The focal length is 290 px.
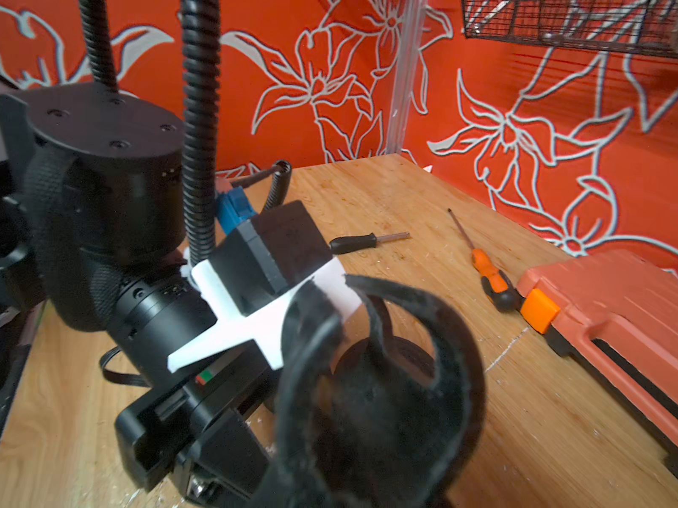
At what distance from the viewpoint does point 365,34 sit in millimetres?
653

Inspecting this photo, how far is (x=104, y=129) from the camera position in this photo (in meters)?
0.126

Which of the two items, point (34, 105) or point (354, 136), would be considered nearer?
point (34, 105)

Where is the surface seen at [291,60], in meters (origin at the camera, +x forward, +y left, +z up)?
(0.611, 0.102, 0.391)

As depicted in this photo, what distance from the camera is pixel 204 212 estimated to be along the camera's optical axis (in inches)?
4.05

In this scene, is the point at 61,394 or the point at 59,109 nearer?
the point at 59,109

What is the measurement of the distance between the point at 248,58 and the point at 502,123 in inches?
20.75

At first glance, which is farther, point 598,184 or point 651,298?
point 598,184

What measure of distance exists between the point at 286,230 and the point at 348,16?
2.331 feet

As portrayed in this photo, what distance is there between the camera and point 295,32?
58.8cm

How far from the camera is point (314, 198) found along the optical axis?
1.878ft

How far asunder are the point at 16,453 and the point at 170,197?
0.251 meters

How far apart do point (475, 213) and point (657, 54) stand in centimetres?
30.7

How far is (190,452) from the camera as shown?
0.114 meters

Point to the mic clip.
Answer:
[374,396]

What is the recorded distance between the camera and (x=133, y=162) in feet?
0.396

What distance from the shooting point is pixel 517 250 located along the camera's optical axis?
46.9 centimetres

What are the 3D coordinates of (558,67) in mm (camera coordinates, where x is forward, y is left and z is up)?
(452, -365, 289)
